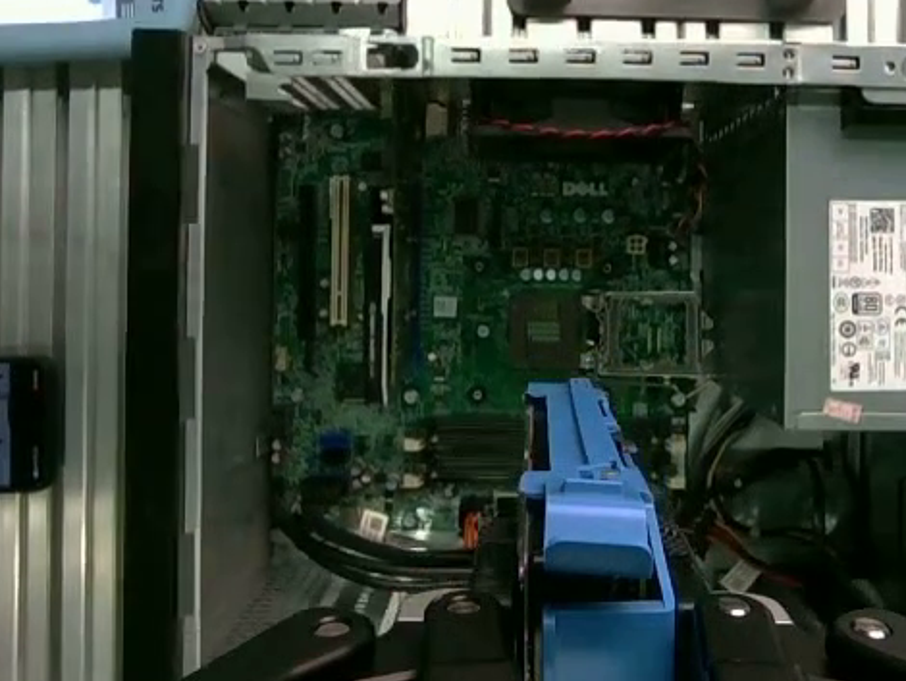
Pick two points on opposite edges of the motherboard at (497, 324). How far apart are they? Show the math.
Actual size ≈ 24.7 cm
Edge pixels: (276, 321), (706, 327)
Apparent size = sqrt((706 - 276)^2 + (327 - 321)^2) = 430 px
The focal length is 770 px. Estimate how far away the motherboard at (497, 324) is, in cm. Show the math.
Distance = focal length * actual size / apparent size = 770 * 24.7 / 430 = 44.2 cm
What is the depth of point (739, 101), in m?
0.37
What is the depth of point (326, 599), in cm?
40.4
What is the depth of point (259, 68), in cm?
30.1
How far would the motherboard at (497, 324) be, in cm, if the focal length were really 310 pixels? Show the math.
Distance = focal length * actual size / apparent size = 310 * 24.7 / 430 = 17.8 cm
